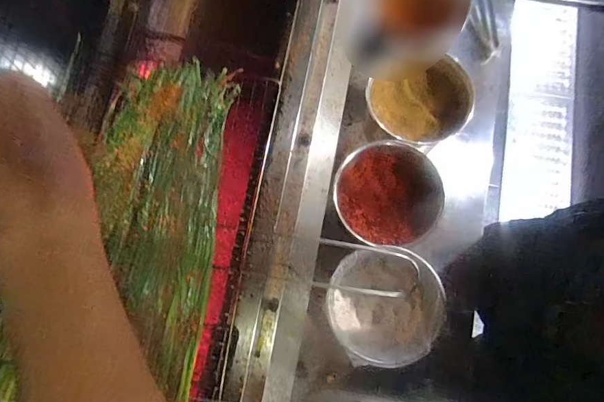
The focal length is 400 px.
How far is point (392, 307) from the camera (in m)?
0.528
